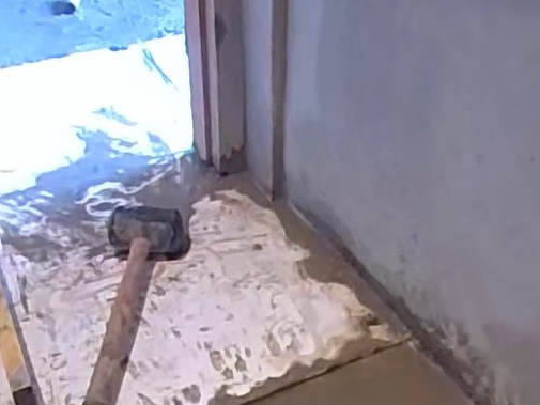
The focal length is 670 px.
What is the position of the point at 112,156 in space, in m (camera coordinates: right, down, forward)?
(-0.255, -0.075, 1.069)

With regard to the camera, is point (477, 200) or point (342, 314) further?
point (342, 314)

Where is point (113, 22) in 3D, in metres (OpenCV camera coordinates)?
(-0.389, -0.448, 1.626)

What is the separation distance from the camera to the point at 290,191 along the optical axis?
0.957 metres

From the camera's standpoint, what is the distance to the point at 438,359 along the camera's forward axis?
2.411ft

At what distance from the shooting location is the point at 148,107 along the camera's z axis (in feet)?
4.055

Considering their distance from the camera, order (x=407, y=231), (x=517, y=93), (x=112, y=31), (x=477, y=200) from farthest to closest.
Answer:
(x=112, y=31), (x=407, y=231), (x=477, y=200), (x=517, y=93)

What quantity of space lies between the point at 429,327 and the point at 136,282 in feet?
1.104

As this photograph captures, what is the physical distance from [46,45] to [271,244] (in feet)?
3.137

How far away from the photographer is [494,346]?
0.661 meters

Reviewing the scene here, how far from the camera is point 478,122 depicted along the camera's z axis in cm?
58.5

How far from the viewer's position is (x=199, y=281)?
83.6 cm

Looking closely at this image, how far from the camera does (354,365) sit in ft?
2.433

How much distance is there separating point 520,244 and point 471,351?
15.2cm

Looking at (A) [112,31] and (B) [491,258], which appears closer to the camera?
(B) [491,258]

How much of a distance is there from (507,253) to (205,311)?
1.152 ft

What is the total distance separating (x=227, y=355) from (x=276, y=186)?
310 millimetres

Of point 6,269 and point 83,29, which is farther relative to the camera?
point 83,29

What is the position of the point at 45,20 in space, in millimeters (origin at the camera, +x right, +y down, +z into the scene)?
(-563, -456, 1621)

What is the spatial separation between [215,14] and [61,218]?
0.358m

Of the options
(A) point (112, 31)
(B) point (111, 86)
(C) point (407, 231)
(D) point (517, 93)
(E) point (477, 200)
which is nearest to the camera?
(D) point (517, 93)

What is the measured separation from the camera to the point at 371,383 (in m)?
0.725

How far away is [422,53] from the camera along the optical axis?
640mm
